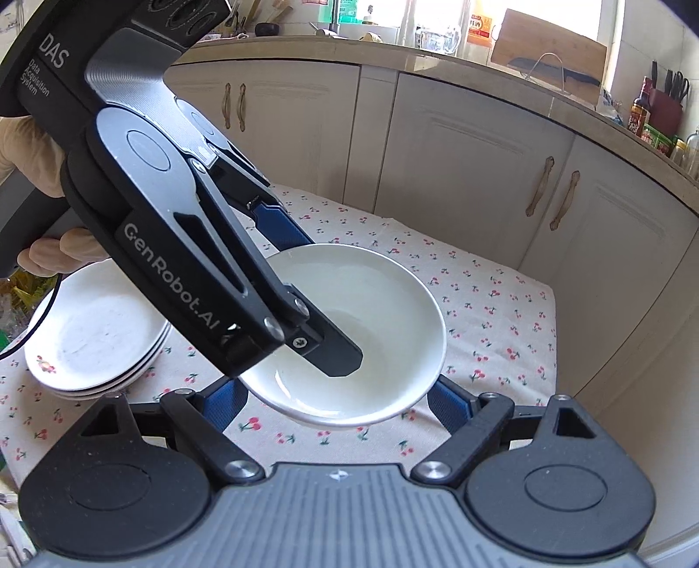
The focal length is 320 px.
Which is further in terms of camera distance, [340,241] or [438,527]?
[340,241]

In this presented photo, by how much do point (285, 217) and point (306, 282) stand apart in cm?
3.8

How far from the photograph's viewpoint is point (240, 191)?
0.159 meters

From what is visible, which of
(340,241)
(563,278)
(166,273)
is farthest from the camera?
(563,278)

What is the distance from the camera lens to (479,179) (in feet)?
1.984

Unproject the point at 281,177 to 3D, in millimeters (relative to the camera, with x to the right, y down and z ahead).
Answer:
(-156, -335, 845)

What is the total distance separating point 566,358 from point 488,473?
2.963 feet

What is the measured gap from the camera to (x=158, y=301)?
2.56 inches

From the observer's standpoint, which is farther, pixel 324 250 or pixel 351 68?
pixel 351 68

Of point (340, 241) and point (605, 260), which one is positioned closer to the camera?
point (340, 241)

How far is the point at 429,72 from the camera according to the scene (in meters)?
0.484

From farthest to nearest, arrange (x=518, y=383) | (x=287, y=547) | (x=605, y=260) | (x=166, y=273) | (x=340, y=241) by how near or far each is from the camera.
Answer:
1. (x=605, y=260)
2. (x=340, y=241)
3. (x=518, y=383)
4. (x=166, y=273)
5. (x=287, y=547)

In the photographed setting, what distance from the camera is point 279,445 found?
23.2 centimetres

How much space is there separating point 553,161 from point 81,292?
0.795 meters

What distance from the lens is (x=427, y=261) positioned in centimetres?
43.3

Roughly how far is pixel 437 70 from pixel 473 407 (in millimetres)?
609

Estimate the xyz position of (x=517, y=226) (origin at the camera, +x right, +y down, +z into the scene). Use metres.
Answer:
(0.387, -0.157, 0.618)

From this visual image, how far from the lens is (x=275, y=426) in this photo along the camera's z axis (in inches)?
9.61

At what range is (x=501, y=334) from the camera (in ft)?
1.116

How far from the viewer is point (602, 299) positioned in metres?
0.580

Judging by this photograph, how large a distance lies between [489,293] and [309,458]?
1.003ft

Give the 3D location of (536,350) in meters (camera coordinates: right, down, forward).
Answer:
(0.232, 0.060, 0.328)

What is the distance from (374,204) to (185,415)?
0.748 metres
